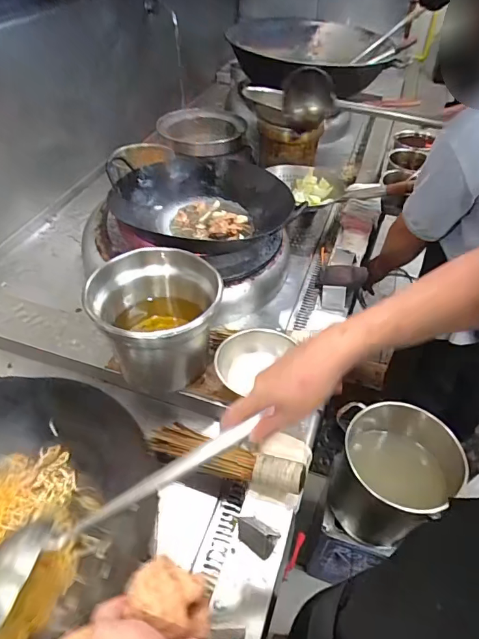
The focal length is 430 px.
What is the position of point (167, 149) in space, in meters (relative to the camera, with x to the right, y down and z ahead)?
(-0.232, -0.548, 1.396)

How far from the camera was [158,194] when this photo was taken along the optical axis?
1.154 m

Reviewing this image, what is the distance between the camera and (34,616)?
48.5 cm

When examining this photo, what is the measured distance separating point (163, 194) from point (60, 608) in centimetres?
95.1

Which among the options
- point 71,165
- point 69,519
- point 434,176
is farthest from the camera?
point 71,165

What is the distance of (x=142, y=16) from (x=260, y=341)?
1.495 meters

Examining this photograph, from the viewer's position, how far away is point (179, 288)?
0.892m

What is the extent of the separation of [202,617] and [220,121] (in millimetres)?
1483

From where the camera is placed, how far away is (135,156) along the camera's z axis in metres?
1.375

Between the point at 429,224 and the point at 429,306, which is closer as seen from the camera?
the point at 429,306

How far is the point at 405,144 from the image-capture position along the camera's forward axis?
148.3 cm

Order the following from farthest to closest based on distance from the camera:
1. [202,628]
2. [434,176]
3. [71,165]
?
[71,165] → [434,176] → [202,628]

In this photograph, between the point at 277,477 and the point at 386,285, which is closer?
the point at 277,477

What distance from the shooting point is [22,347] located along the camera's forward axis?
0.939m

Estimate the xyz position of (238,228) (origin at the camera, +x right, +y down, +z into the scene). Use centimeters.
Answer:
(-0.2, -23.1, 109.0)

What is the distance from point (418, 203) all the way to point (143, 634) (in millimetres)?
807

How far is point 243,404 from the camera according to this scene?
0.442m

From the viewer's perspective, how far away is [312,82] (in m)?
1.017

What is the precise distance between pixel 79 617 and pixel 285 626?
89.7 centimetres

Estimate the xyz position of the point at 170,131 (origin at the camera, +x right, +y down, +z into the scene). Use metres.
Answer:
(-0.240, -0.660, 1.513)

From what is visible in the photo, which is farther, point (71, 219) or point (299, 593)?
point (71, 219)

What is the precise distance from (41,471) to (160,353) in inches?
9.76

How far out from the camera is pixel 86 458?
62.9cm
